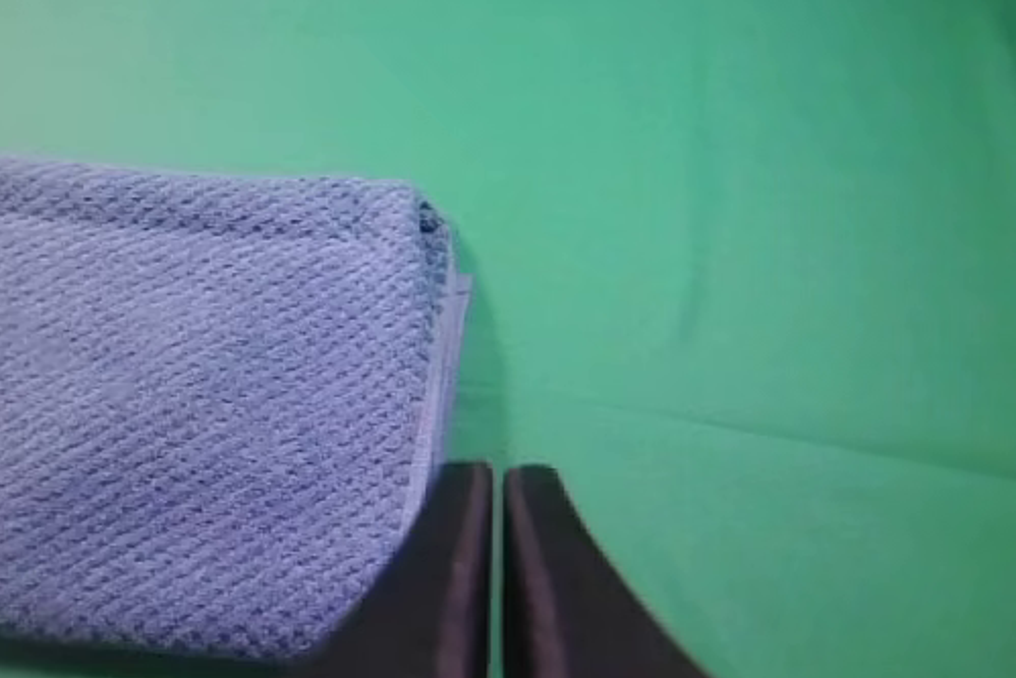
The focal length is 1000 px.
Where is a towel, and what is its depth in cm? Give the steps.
Location: (147, 404)
Edges: (125, 644), (157, 173)
Size in the image = √((157 − 125)² + (644 − 173)²) = 472 px
Actual size ≈ 21.1 cm
Distance from the camera = focal length × actual size / size in the image = 1000 × 21.1 / 472 = 44.7 cm
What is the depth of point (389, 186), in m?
0.477
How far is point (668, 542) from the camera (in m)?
0.424
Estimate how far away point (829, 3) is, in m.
0.567
